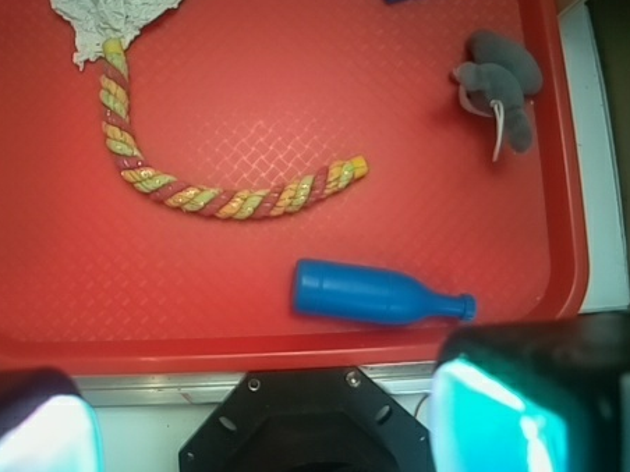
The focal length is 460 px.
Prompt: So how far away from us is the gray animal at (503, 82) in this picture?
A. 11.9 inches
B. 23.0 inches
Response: A.

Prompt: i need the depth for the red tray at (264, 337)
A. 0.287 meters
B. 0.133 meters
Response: A.

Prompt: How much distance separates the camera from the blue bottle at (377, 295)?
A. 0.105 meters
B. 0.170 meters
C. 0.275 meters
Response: C.

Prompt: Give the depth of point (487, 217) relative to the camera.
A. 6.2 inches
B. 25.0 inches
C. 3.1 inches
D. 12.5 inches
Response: D.

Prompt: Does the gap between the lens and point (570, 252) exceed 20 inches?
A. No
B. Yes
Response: A.

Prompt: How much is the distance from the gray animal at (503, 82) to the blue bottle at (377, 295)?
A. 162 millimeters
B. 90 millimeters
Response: A.

